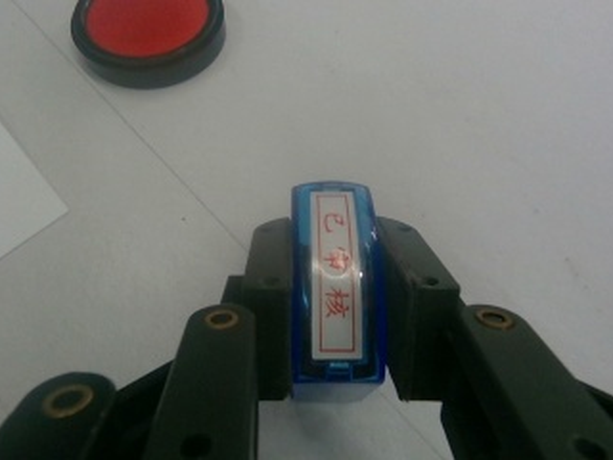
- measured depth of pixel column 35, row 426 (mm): 51
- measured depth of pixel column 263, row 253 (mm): 88
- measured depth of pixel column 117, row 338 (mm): 139
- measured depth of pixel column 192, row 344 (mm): 64
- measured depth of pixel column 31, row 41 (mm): 195
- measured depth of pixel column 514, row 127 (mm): 184
